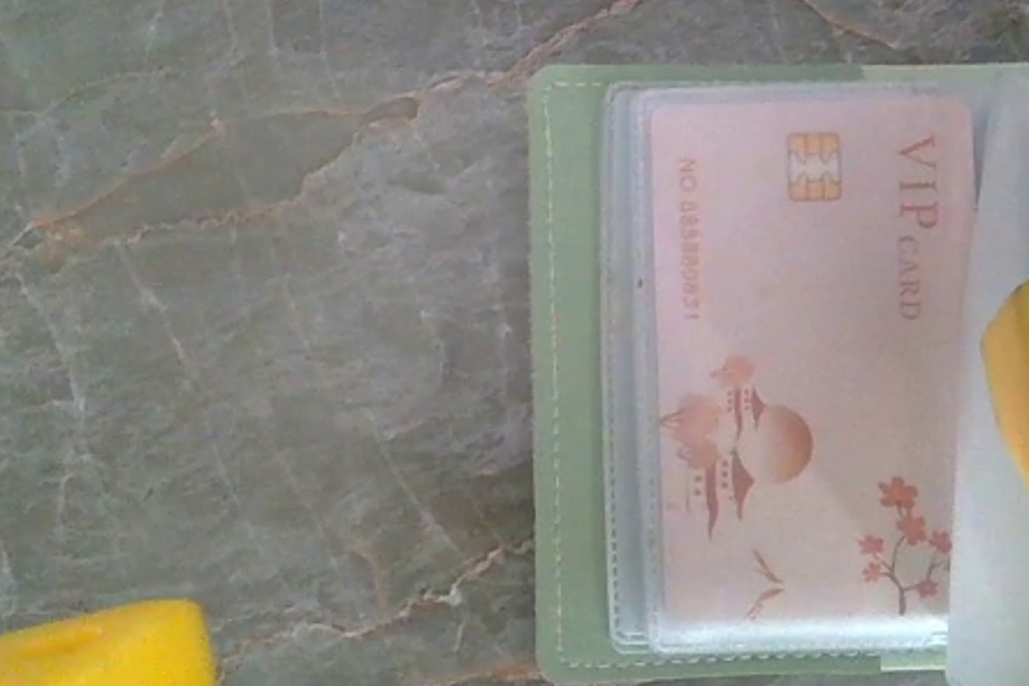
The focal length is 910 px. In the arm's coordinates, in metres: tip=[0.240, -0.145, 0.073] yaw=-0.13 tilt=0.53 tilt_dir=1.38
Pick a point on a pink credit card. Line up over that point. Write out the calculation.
Pink credit card: at (809, 219)
Where the gripper would land: (647, 521)
Error right in the picture: about 0.028 m
Error up in the picture: about 0.049 m
Picture right, in the arm's axes = (cos(yaw), sin(yaw)) = (cos(-0.13), sin(-0.13)) = (0.992, -0.130)
Picture up, in the arm's axes = (-sin(yaw), cos(yaw)) = (0.130, 0.992)
Move = error right * picture right + error up * picture up = 0.028 * (0.992, -0.130) + 0.049 * (0.130, 0.992) = (0.034, 0.045) m
New position = tip + move = (0.240, -0.145) + (0.034, 0.045) = (0.274, -0.100) m
Length of the move = sqrt(0.034^2 + 0.045^2) = 0.056 m
Already lined up (within 0.02 m)? 0.056 >= 0.02, so no
